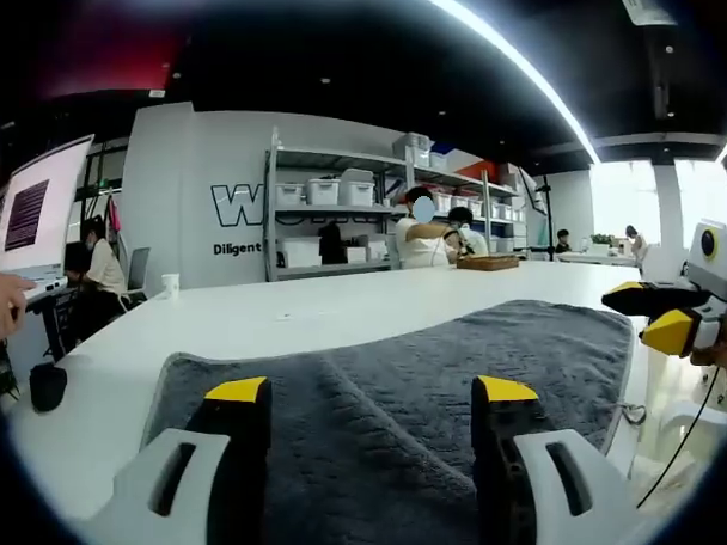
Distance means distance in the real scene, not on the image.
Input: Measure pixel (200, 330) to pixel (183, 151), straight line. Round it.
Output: 2.64 m
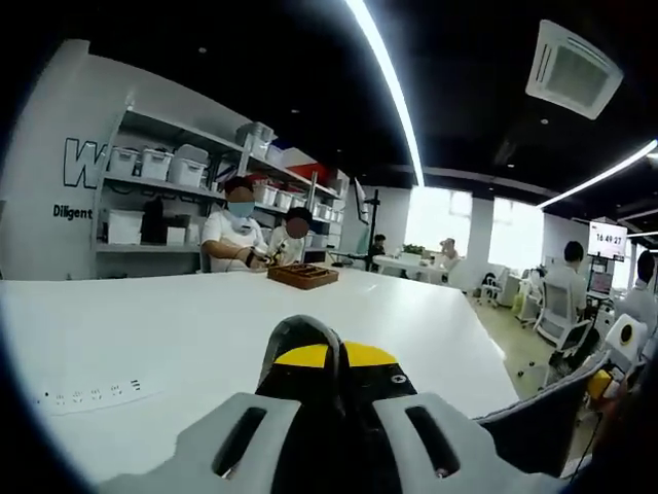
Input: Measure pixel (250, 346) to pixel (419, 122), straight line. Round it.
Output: 3.70 m
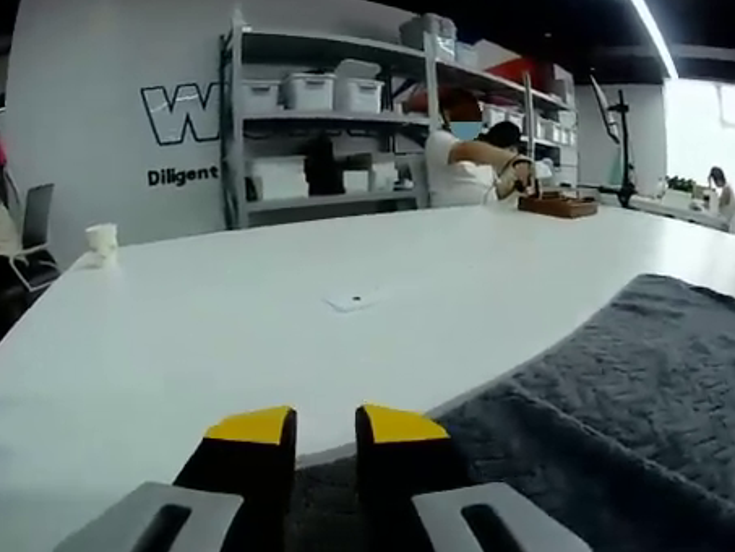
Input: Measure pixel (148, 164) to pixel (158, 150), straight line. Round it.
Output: 0.13 m
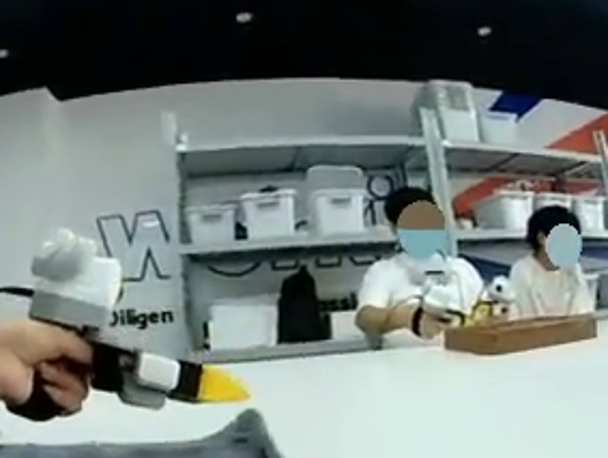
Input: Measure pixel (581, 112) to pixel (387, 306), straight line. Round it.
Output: 3.59 m
